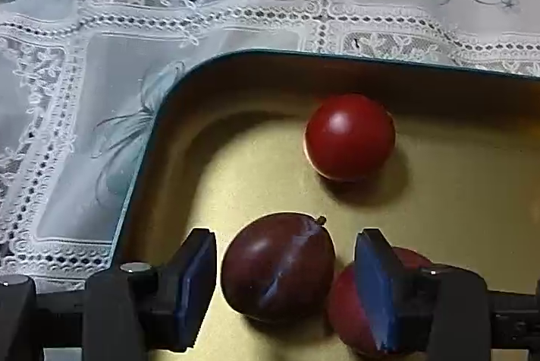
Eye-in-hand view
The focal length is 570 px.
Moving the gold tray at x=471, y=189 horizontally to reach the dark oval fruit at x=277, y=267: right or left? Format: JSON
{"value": "left"}
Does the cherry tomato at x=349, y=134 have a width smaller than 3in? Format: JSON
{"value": true}
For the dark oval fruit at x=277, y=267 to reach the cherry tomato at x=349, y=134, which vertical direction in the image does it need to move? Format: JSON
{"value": "up"}
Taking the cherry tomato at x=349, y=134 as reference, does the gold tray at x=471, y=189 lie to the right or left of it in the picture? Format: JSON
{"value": "right"}
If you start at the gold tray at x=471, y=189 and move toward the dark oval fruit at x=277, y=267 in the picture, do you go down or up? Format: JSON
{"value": "down"}
